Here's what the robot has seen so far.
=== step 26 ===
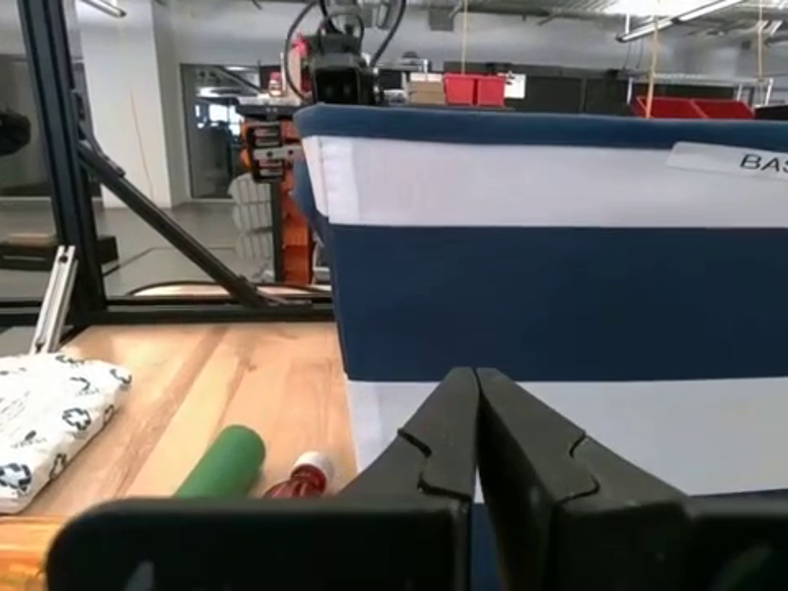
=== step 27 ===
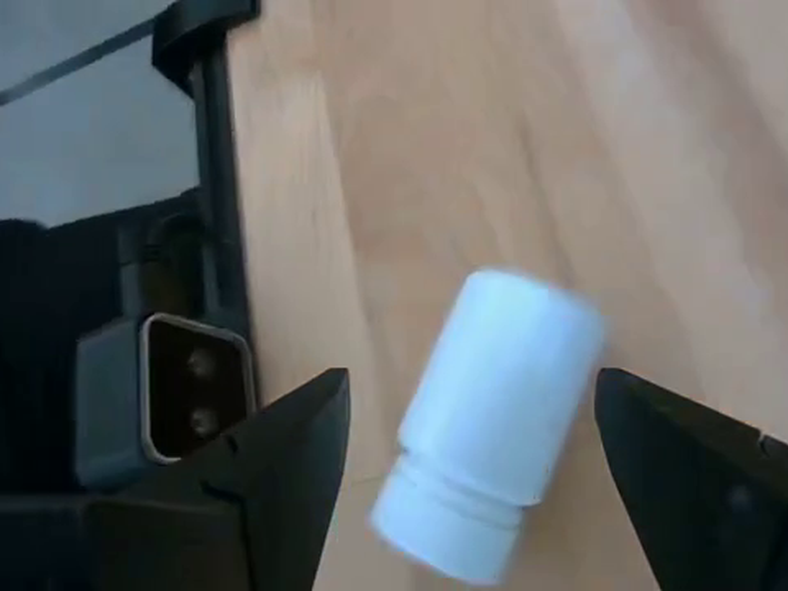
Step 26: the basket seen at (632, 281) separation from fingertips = 111 mm
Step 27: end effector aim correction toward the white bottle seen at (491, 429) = Right by 5 mm / down by 13 mm
